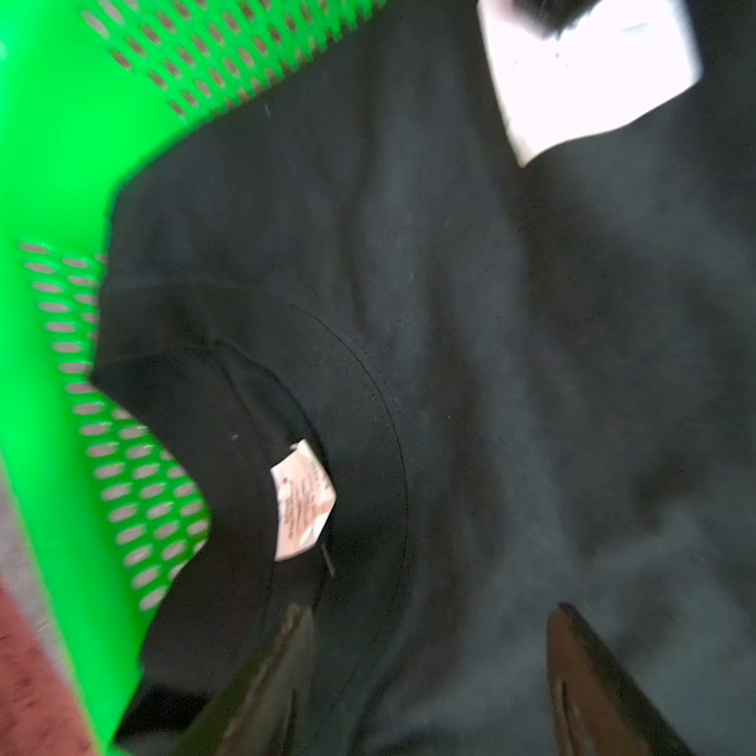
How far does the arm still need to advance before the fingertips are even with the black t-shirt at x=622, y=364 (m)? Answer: Around 0.052 meters to go.
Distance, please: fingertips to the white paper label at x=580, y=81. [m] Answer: approx 0.136 meters
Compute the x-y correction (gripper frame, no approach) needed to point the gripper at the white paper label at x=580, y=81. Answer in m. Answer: It's 0.042 meters right and 0.103 meters up in the gripper's frame.
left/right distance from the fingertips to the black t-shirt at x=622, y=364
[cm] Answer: Maybe 5.6 centimeters right.
